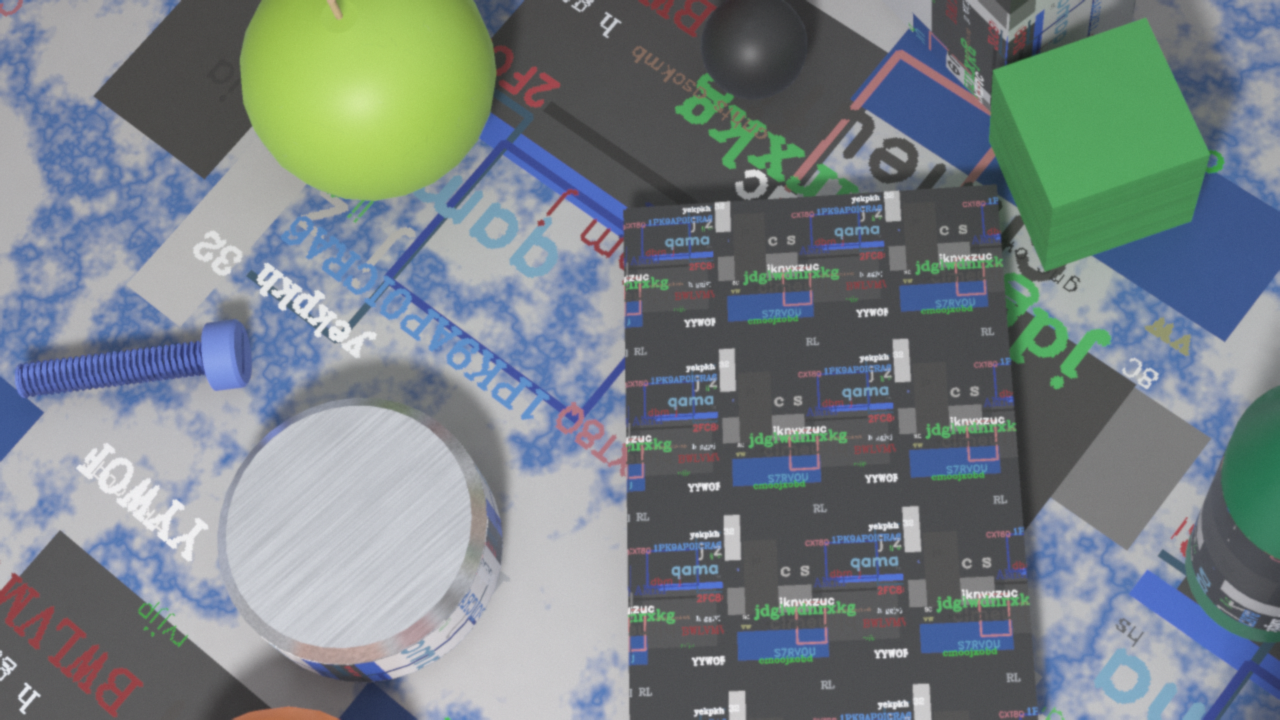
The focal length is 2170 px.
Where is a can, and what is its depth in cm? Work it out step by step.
Location: (360, 540)
Edges: (261, 440), (461, 640)
Apparent span = √((461 - 261)² + (640 - 440)²) = 283 px
Physical span ≈ 8.8 cm
Distance from the camera = focal length · physical span / apparent span = 2170 · 8.8 / 283 = 67.5 cm
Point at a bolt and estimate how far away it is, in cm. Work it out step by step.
Location: (147, 365)
Edges: (15, 381), (250, 351)
Apparent span = √((250 - 15)² + (381 - 351)²) = 237 px
Physical span ≈ 7.8 cm
Distance from the camera = focal length · physical span / apparent span = 2170 · 7.8 / 237 = 71.4 cm
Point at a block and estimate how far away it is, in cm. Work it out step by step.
Location: (1096, 144)
Edges: (1064, 46), (1131, 241)
Apparent span = √((1131 - 1064)² + (241 - 46)²) = 206 px
Physical span ≈ 6.8 cm
Distance from the camera = focal length · physical span / apparent span = 2170 · 6.8 / 206 = 71.6 cm
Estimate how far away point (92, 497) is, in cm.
71.6
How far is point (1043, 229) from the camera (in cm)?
68.0
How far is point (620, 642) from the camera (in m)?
0.677
